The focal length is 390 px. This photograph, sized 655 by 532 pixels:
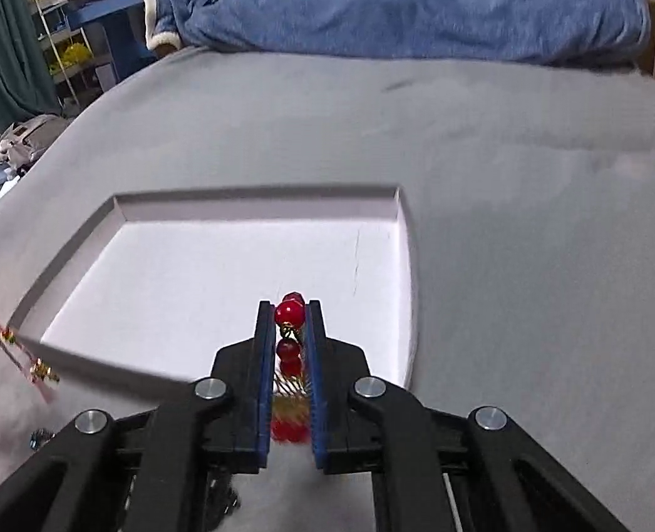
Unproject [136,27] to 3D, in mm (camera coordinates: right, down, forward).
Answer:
(-1000, -1262, 1577)

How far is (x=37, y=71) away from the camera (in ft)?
4.784

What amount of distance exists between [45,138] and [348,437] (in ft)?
5.890

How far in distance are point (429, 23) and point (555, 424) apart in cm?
88.0

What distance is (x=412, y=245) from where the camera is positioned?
26.6cm

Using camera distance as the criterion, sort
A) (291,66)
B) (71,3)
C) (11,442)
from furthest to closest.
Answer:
(71,3) > (291,66) > (11,442)

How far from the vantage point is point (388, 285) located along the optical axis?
28.0cm

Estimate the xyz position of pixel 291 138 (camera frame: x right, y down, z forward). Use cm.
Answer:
(-4.6, -16.7, 48.5)

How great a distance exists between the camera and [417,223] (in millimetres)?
333

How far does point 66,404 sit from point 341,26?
946 mm

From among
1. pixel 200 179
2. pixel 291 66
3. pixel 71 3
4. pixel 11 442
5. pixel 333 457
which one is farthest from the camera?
pixel 71 3

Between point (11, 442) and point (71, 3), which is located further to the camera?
point (71, 3)

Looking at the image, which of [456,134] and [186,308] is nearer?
[186,308]

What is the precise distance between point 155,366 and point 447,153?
371mm

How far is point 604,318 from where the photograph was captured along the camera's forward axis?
0.757 ft

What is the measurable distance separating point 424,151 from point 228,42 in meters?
0.764

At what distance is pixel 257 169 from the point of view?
432mm

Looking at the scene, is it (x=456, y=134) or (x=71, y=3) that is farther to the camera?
(x=71, y=3)

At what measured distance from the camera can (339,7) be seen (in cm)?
80.4

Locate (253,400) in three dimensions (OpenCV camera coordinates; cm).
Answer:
(-1.5, 2.9, 7.8)

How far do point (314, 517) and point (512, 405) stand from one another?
0.128m

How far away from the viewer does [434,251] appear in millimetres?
305

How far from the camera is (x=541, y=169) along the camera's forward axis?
0.380 metres
